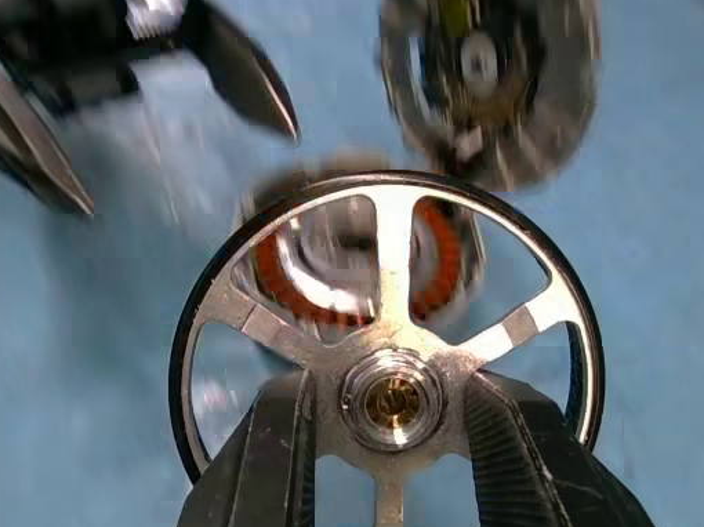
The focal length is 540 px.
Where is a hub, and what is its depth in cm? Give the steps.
Pixel: (389, 399)
Opposite edges: (341, 400), (442, 400)
Span in pixels = 442 − 341 = 101 px
Real span ≈ 1.8 cm
Depth = focal length × real span ÷ span in pixels = 540 × 1.8 ÷ 101 = 9.6 cm
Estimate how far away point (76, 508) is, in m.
0.16
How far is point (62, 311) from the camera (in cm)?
20.2
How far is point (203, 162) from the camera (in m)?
0.25
